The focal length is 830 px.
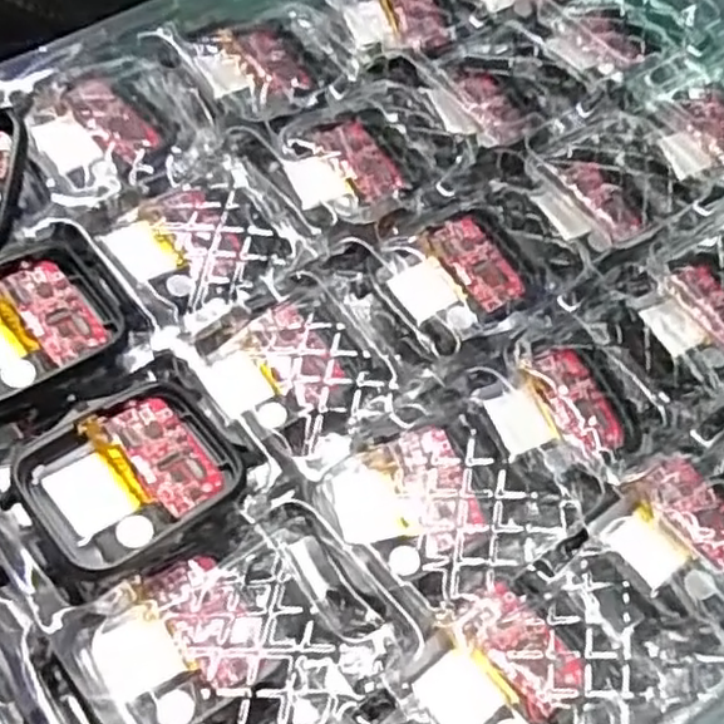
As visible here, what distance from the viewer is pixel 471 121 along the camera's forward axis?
0.879 feet

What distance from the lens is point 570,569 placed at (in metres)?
0.18

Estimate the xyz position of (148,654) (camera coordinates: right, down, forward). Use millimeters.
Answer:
(-47, 66, 183)

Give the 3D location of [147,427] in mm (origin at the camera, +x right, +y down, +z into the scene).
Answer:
(-49, 16, 196)

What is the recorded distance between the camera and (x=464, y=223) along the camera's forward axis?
0.794ft

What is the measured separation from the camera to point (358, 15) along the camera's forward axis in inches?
11.30

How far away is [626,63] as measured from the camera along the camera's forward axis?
288mm

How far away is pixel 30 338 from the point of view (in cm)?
20.9

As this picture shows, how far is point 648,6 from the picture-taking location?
30.1 cm

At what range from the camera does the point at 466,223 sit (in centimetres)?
24.2

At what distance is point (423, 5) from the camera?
0.956 feet
